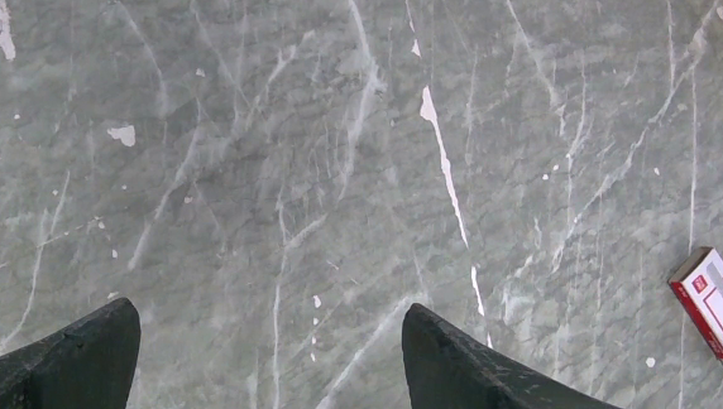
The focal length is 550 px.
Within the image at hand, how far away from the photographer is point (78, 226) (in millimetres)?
258

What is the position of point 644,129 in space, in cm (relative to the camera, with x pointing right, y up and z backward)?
(19.3, 5.1, -40.8)

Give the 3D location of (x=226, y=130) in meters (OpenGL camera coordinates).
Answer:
(-0.074, 0.040, -0.294)

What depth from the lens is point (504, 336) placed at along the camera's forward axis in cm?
34.4

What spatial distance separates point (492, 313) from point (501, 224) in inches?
2.20

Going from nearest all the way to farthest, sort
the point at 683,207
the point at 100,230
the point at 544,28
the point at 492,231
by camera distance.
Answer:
the point at 100,230 → the point at 492,231 → the point at 544,28 → the point at 683,207

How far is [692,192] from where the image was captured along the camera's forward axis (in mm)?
418

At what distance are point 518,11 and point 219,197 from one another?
0.234 metres

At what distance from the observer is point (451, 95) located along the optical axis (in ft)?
1.155

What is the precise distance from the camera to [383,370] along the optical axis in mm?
310

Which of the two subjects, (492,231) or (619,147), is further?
(619,147)

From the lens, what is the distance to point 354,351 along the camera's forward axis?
30.5 cm

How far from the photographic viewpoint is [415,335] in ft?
0.439

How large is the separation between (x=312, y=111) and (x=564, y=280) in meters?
0.194

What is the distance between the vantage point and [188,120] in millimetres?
287

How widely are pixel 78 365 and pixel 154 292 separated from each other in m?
0.178

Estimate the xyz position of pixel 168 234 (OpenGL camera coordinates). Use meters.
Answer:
(-0.101, -0.015, -0.274)

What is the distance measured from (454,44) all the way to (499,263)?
0.456ft

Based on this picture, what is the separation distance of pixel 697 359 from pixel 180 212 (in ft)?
1.191

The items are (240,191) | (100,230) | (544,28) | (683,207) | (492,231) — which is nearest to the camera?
(100,230)

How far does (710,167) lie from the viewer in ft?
1.406

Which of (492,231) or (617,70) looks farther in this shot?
(617,70)

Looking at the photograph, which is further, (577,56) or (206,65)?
(577,56)
